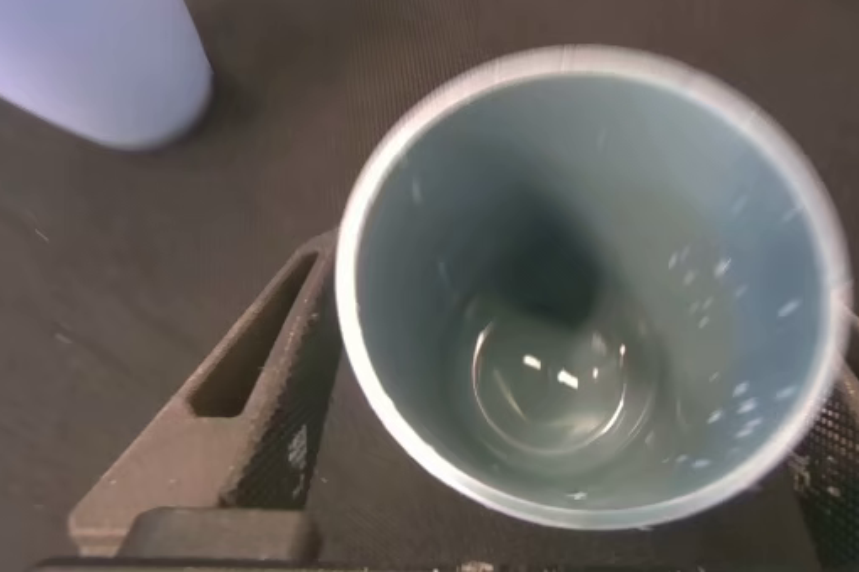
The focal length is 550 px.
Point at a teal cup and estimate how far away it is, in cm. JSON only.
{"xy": [595, 280], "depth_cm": 15.8}
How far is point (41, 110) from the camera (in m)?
0.175
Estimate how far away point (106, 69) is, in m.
0.166
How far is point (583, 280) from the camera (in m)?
0.161
